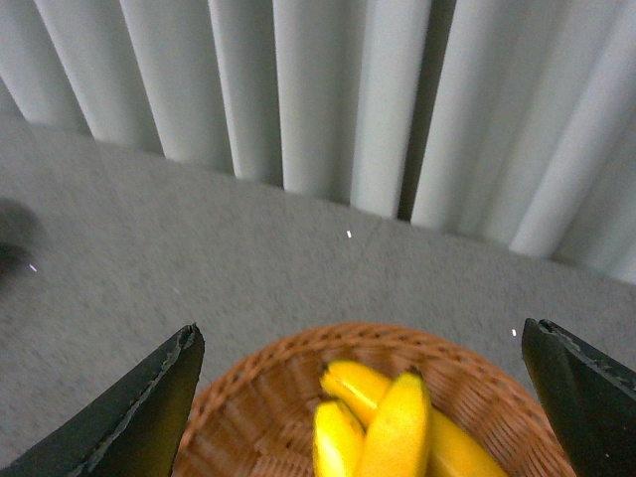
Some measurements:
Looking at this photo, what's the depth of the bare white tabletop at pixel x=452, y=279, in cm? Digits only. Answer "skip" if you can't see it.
skip

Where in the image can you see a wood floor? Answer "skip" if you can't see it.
skip

Would you say the bananas at pixel x=393, y=432 sits under 10 centimetres away from the camera? (yes/no)
Answer "skip" if you can't see it.
No.

